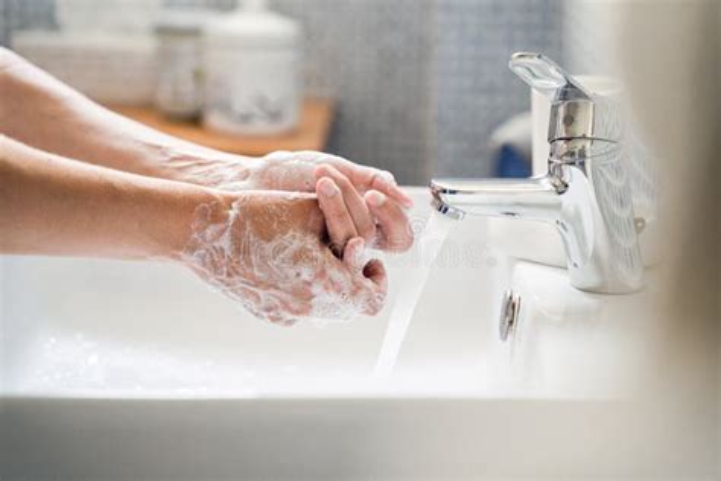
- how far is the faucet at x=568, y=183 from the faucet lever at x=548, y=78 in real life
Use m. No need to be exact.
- They're about 0.08 m apart.
